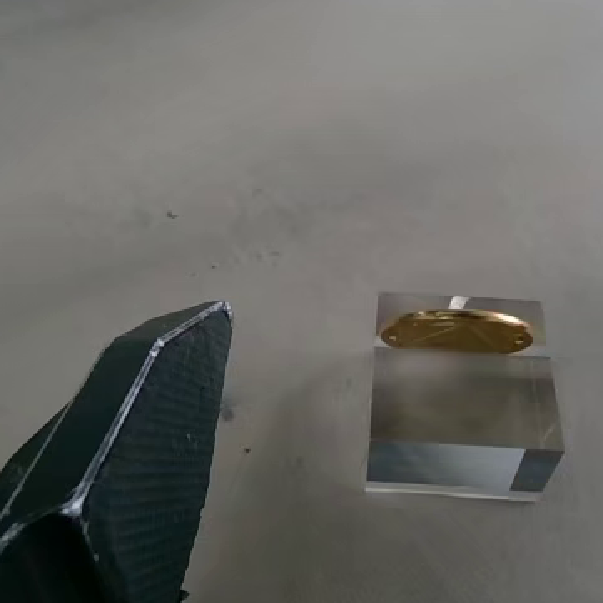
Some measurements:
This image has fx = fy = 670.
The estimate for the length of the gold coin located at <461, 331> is 26 mm.
